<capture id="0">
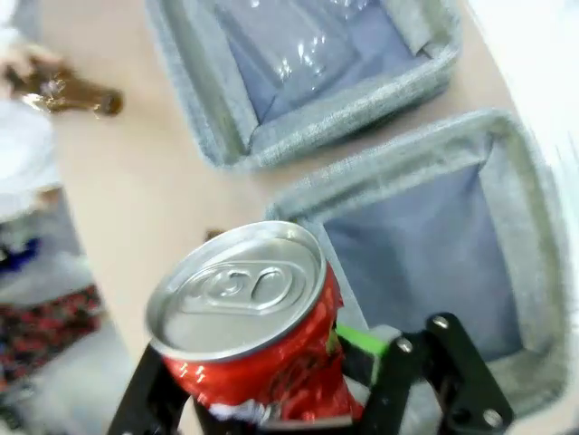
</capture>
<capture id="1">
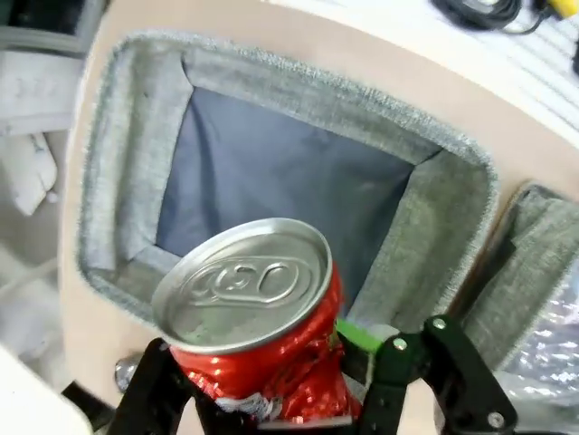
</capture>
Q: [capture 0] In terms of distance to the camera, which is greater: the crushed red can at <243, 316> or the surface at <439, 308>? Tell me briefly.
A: the surface at <439, 308>
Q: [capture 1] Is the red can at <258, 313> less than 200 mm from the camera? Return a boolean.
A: True
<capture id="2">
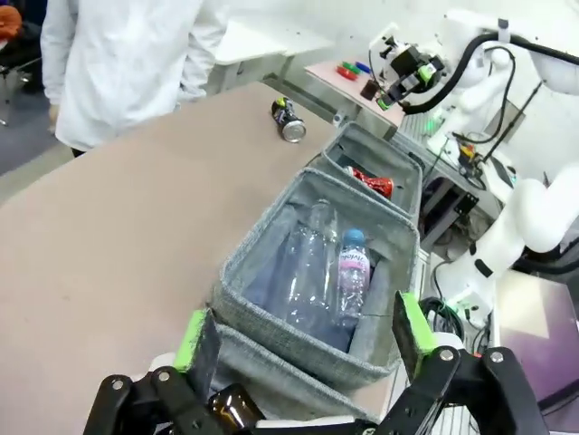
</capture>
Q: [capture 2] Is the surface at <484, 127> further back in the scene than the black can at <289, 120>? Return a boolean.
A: True
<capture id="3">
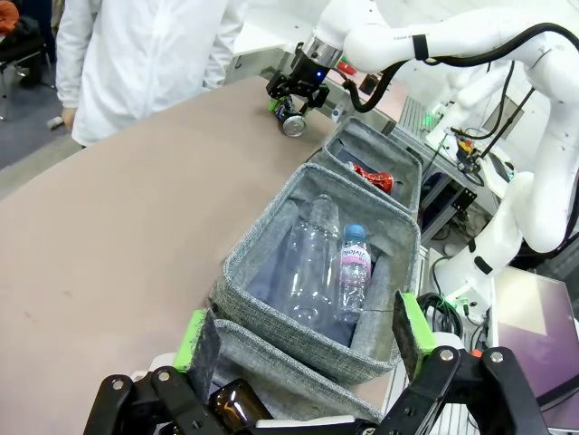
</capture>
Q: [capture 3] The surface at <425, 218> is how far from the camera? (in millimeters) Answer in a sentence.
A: The depth is 2124 mm.
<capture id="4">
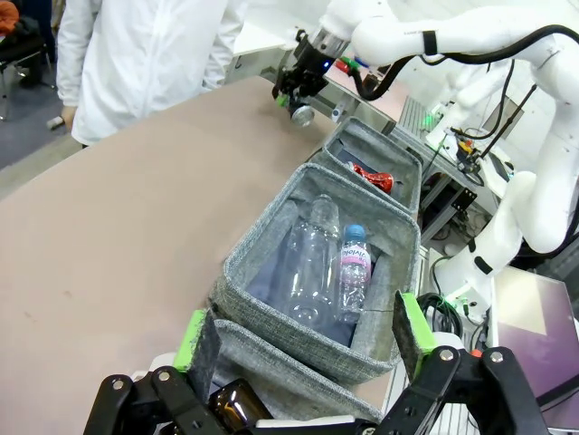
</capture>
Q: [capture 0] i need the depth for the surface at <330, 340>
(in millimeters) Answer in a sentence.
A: That's 101 mm.
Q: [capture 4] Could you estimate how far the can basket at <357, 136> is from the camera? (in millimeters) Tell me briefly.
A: About 813 mm.
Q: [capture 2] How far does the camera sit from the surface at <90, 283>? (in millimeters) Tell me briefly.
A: About 342 mm from the camera.
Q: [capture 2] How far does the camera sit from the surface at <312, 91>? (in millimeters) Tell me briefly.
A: 3386 mm.
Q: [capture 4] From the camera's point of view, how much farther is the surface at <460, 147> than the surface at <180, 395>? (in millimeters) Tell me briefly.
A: Around 1744 mm, I think.
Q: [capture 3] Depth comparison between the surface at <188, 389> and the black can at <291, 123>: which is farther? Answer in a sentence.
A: The black can at <291, 123> is further.
